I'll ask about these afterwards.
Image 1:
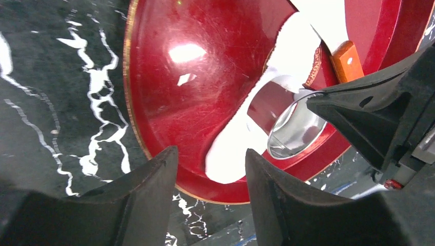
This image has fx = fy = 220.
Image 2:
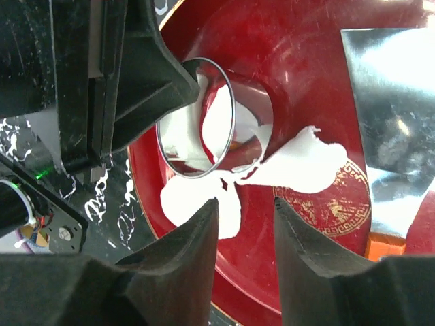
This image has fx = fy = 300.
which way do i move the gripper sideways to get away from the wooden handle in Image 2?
Left.
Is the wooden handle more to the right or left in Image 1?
Right.
